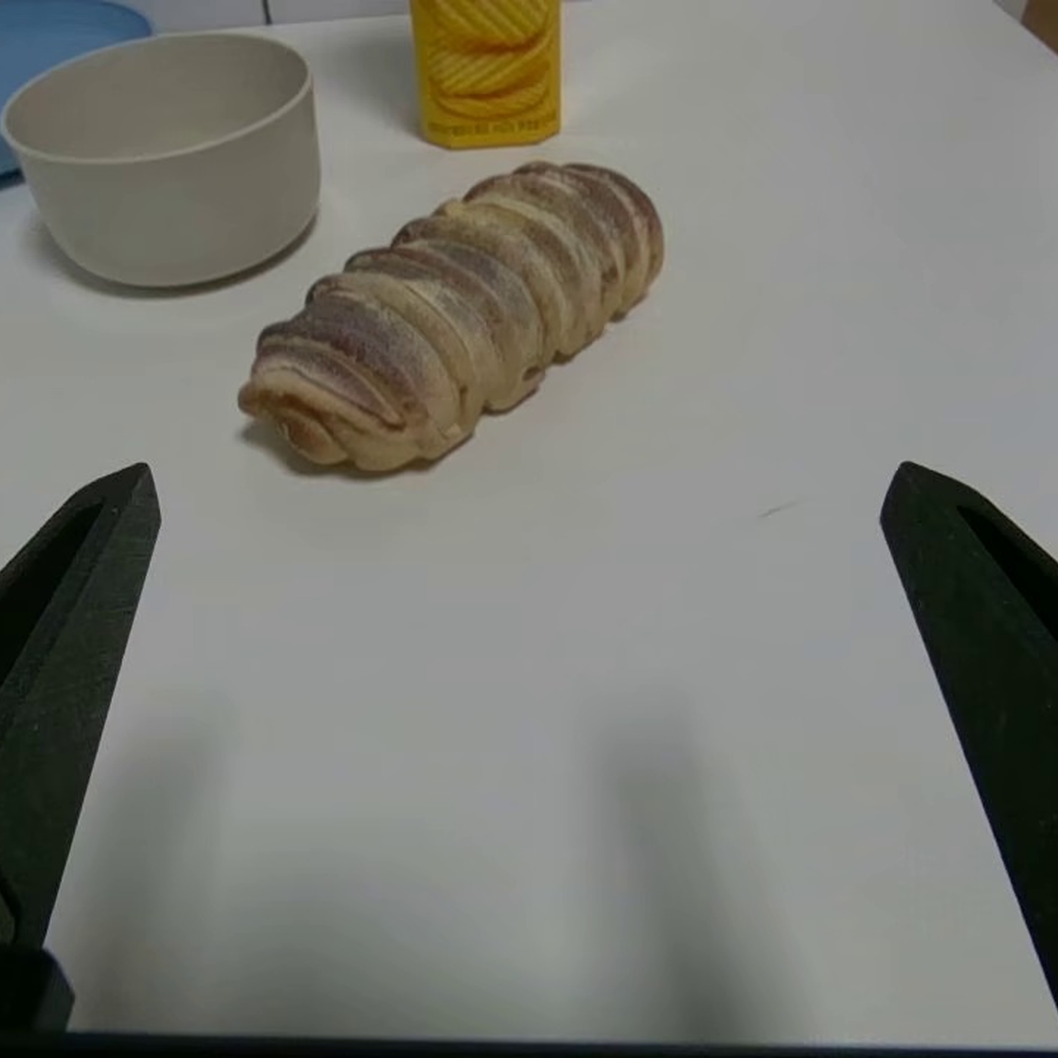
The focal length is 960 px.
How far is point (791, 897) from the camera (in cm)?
18.7
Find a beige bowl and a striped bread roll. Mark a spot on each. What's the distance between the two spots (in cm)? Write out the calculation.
Beige bowl: at (97, 127), depth ~ 38.7 cm
Striped bread roll: at (423, 340), depth ~ 26.0 cm
Difference in the image plane ~ 17.6 cm
Depth difference = 38.7 - 26.0 = 12.7 cm
Straight-line distance = sqrt(difference in the image plane**2 + depth difference**2) = sqrt(17.6**2 + 12.7**2) = 21.7 cm
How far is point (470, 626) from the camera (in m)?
0.239
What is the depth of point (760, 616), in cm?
23.5
